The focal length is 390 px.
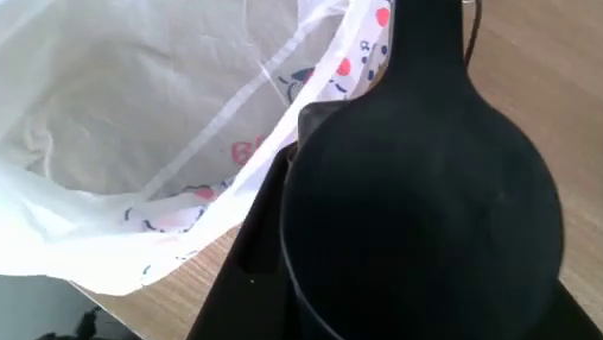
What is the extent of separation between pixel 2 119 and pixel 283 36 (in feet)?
0.716

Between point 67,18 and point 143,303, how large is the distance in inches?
8.77

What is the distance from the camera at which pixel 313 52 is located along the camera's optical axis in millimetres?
327

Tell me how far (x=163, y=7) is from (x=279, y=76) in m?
0.109

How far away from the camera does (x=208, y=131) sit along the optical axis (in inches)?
12.43

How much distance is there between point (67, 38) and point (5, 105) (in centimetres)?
6.5

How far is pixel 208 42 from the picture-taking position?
325 mm

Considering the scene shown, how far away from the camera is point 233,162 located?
0.311 meters

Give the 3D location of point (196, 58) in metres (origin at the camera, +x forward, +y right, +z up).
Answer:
(0.323, -0.085, 0.090)

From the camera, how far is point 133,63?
1.043ft

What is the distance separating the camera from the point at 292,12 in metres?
0.333

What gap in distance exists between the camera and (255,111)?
0.319 metres

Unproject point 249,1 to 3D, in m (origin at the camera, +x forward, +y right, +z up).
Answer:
(0.334, -0.043, 0.143)

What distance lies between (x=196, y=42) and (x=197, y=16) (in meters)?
0.023

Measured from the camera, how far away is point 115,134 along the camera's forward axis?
12.15 inches

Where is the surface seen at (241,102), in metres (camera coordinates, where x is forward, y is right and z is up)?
(0.320, -0.048, 0.055)

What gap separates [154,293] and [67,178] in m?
0.107

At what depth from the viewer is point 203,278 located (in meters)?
0.302
